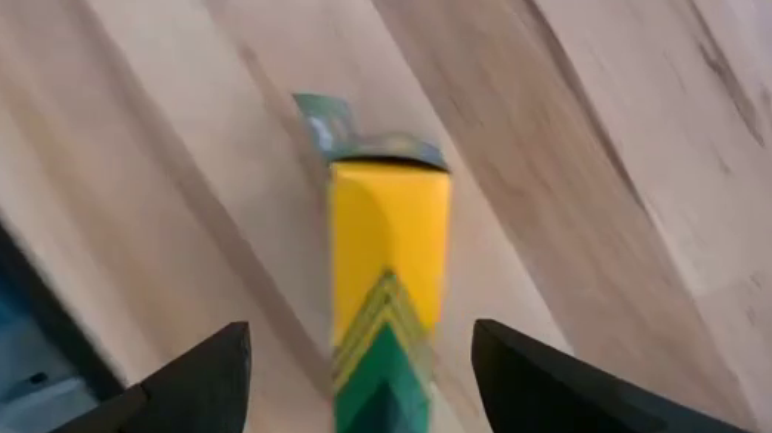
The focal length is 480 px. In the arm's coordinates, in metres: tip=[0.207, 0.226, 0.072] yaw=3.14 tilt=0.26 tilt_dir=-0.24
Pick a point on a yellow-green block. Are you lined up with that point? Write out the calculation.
Yellow-green block: pixel (388, 272)
Spot straight below the gripper: (372, 330)
Offset right in the picture ~ 0.003 m
Offset up in the picture ~ 0.014 m
Picture right, in the arm's axes = (cos(yaw), sin(yaw)) = (cos(3.14), sin(3.14)) = (-1.000, 0.002)
Picture up, in the arm's axes = (-sin(yaw), cos(yaw)) = (-0.002, -1.000)
Move = offset right * picture right + offset up * picture up = 0.003 * (-1.000, 0.002) + 0.014 * (-0.002, -1.000) = (-0.003, -0.014) m
New position = tip + move = (0.207, 0.226) + (-0.003, -0.014) = (0.204, 0.212) m
Length of the move = sqrt((-0.003)**2 + (-0.014)**2) = 0.014 m
Lined up (within 0.02 m)? 0.014 < 0.02, so yes
